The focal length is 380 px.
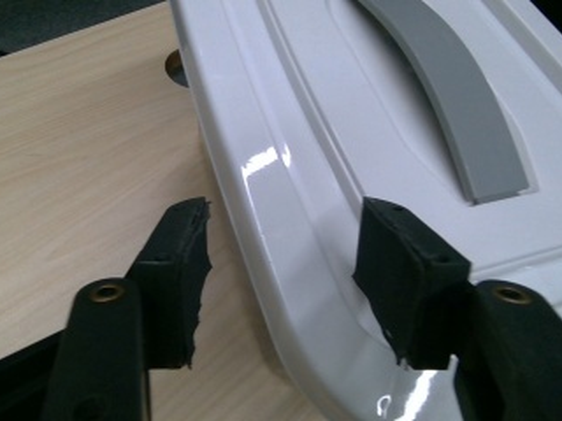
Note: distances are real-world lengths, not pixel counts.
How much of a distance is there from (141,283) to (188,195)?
0.189 m

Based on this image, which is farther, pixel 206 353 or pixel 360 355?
pixel 206 353

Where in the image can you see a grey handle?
[448,106]

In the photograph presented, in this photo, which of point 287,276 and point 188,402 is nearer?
point 287,276

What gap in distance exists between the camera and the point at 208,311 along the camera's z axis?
8.77 inches

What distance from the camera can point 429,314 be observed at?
7.9 centimetres

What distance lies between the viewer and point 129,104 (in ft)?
0.926

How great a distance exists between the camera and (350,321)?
108mm

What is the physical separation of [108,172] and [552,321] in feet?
0.821

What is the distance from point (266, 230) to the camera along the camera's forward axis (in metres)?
0.125

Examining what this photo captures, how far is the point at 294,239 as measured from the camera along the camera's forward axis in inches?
5.00

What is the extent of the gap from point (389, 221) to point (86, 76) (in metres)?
0.284

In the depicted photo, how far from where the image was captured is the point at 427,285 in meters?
0.076

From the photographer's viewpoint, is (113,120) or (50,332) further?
(113,120)

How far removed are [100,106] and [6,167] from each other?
0.257 feet

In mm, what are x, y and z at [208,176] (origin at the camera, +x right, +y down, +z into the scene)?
(-52, -24, 267)

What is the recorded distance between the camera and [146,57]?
12.15 inches

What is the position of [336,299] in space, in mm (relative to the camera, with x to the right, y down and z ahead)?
(16, 26, 114)
